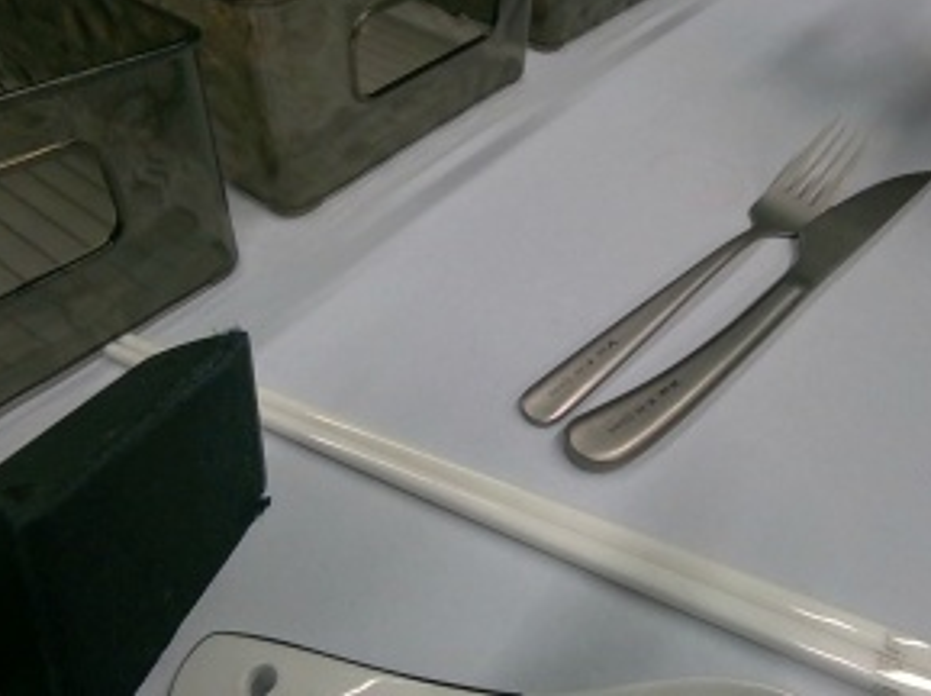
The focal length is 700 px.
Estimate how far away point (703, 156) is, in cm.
30.5
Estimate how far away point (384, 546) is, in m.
0.168
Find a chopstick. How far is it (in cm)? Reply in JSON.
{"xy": [852, 649], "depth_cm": 16.3}
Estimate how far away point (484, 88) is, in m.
0.310
